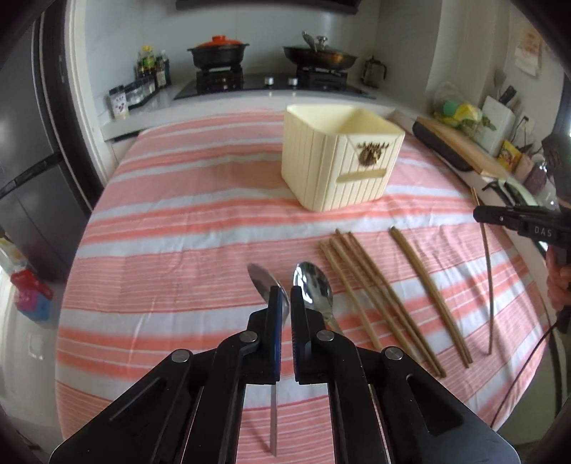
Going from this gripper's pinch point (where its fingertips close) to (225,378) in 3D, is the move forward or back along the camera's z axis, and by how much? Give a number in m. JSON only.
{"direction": "back", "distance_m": 0.076}

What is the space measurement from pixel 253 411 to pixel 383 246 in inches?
10.25

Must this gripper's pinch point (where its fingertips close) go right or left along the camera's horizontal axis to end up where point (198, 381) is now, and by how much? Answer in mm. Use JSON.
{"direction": "left", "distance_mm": 29}

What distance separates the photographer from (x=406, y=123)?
618mm

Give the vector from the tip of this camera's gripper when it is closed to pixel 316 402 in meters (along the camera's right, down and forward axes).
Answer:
(0.031, 0.121, 0.031)

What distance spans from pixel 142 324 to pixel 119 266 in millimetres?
97

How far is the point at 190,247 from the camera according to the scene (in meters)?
0.27

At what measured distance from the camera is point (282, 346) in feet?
0.66

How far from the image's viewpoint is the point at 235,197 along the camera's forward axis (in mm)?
329

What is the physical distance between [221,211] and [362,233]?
0.672 ft

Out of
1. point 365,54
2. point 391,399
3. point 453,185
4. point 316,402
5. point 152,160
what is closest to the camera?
point 391,399

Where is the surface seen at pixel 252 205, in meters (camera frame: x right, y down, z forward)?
(-0.047, -0.046, 0.321)

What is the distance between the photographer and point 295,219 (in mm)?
312

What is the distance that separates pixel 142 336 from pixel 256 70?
1.23 m

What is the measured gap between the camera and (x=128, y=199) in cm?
31.8

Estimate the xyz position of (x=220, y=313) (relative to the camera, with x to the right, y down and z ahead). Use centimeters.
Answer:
(-6.6, 8.2, 21.5)

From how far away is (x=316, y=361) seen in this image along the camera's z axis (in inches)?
2.70

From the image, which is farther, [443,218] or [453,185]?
[453,185]

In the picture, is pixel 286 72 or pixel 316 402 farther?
pixel 286 72

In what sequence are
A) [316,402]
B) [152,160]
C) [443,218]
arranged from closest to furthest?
[316,402]
[443,218]
[152,160]

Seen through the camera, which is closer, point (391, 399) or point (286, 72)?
point (391, 399)

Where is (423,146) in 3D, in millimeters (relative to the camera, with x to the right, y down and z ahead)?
(449, -287, 562)

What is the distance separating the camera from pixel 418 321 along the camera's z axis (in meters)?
0.22

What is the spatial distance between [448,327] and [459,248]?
161 mm

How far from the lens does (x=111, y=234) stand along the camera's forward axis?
266mm

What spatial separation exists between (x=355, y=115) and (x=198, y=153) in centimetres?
32.3

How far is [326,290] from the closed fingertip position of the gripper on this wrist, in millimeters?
110
